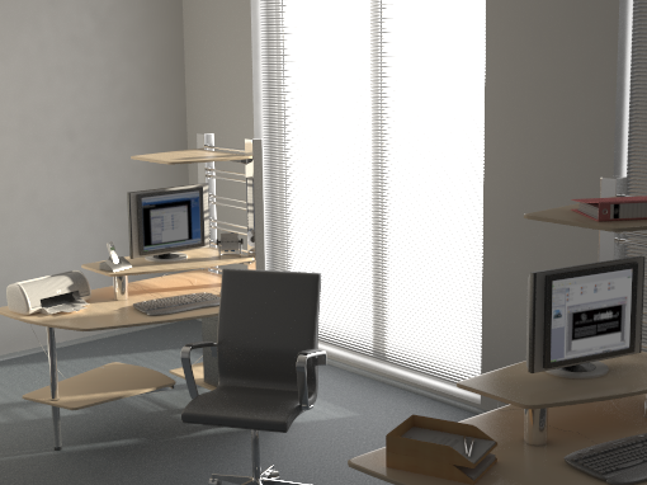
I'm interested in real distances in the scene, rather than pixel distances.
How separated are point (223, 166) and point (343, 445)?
2.67 m

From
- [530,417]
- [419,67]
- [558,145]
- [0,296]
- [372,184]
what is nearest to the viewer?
[530,417]

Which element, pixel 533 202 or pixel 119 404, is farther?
pixel 119 404

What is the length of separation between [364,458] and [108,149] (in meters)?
4.46

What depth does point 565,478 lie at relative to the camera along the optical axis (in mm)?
3792

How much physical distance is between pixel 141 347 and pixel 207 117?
171 cm

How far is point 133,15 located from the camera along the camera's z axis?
25.7 ft

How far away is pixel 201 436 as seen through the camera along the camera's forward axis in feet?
20.1

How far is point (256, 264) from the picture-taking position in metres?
6.46

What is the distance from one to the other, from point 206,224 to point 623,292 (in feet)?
9.18

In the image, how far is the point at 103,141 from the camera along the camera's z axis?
7801 millimetres

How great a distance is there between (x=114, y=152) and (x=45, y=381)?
1.76m

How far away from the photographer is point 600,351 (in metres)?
4.34

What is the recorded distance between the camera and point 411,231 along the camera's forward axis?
6.96m

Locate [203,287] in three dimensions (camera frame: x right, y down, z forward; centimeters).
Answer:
(-68, 26, 640)

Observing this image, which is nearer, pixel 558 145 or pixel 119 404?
pixel 558 145

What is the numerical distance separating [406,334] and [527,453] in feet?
9.77

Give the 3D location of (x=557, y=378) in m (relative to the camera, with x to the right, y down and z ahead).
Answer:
(0.86, 0.50, 4.29)

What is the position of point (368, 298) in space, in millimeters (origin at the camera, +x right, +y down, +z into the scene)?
(278, 355, 7177)

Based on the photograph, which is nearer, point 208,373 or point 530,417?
point 530,417

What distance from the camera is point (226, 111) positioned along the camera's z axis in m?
7.87

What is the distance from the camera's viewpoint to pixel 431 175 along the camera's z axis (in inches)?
260

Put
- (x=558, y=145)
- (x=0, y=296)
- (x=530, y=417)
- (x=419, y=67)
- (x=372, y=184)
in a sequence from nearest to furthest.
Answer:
(x=530, y=417), (x=558, y=145), (x=419, y=67), (x=372, y=184), (x=0, y=296)
